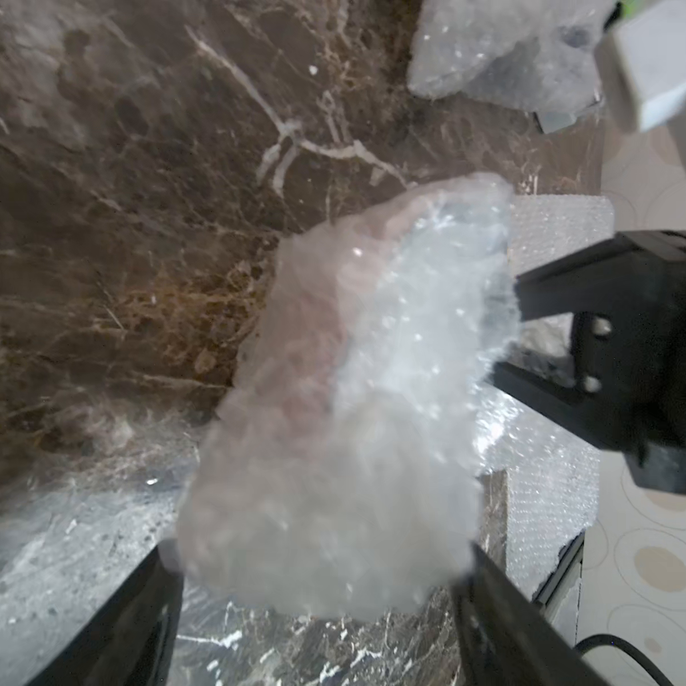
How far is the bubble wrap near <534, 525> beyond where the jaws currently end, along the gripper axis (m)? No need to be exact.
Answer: 0.22
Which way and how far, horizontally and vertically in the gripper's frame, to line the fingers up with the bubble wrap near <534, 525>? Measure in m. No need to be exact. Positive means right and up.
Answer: (0.24, -0.26)
